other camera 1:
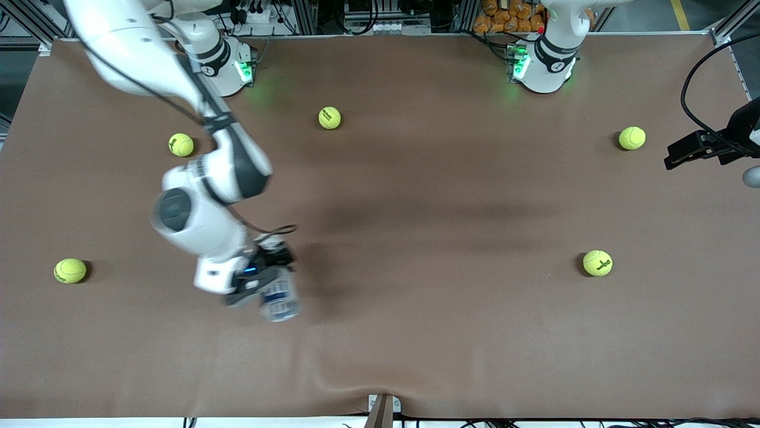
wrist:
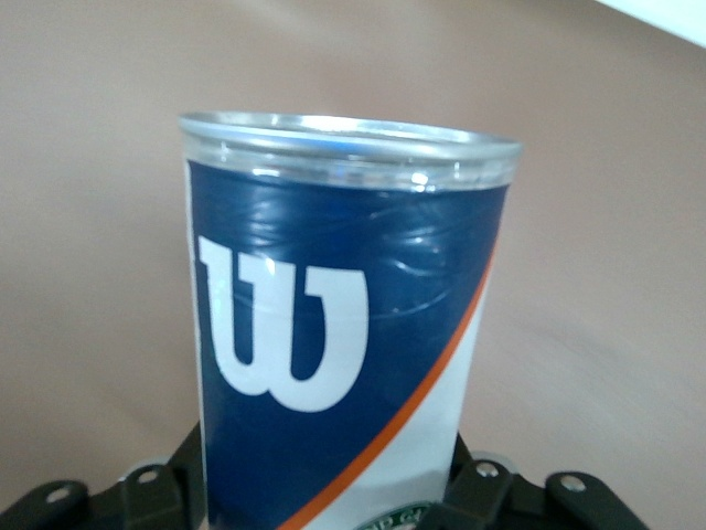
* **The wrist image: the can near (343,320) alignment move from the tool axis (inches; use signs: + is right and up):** [0.3, 2.2]
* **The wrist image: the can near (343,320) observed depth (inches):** 3.7
